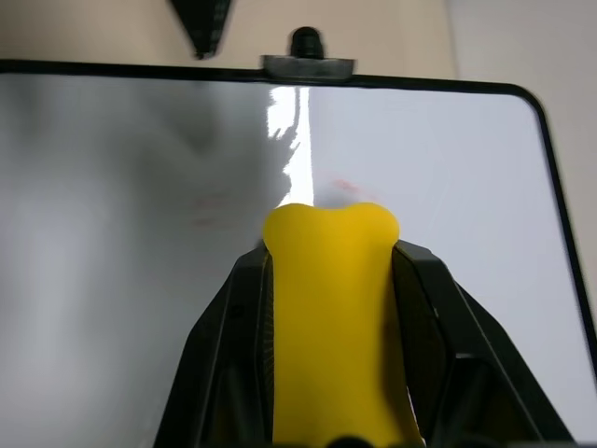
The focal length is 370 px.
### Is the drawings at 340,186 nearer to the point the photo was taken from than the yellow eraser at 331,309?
no

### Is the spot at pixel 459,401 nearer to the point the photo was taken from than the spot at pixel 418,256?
yes

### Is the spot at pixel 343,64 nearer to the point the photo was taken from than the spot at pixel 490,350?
no

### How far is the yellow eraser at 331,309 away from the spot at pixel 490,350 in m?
0.033

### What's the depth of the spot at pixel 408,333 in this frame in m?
0.080

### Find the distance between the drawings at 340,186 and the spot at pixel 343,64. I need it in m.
0.037

